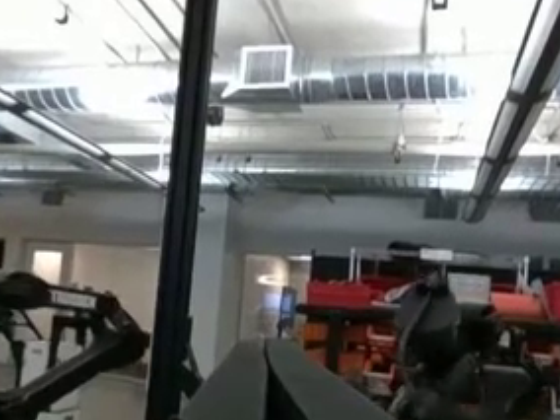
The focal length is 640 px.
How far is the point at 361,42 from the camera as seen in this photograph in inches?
146.86

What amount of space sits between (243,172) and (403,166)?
1174 mm

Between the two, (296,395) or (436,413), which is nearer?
(296,395)

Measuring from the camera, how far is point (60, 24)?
3.606 metres

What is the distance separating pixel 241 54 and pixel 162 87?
56.2 cm

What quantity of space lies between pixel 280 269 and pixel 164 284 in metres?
4.234

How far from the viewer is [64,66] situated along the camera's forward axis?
403.8 cm

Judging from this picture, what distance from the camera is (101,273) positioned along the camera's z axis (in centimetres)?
474.3

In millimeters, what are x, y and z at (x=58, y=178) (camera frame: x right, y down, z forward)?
(-1767, -253, 4903)

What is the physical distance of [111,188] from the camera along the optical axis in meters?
4.886

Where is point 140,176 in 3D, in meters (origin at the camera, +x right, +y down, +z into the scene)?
(-1.089, -0.259, 4.880)

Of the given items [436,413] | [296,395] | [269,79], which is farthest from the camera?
[269,79]

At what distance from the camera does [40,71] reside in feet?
13.259

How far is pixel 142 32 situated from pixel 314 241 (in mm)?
2113

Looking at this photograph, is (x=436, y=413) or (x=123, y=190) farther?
(x=123, y=190)

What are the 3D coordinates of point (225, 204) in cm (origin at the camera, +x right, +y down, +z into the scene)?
(-44.8, -4.3, 508.6)

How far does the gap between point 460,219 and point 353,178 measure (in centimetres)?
84.2

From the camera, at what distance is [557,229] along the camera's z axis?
4.848 meters

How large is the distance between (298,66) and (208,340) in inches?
87.67

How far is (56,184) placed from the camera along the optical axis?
192.53 inches

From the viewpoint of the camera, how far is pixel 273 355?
0.096 m

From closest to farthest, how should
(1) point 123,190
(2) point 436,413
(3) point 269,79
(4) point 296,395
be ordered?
1. (4) point 296,395
2. (2) point 436,413
3. (3) point 269,79
4. (1) point 123,190

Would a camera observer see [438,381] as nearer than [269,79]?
Yes
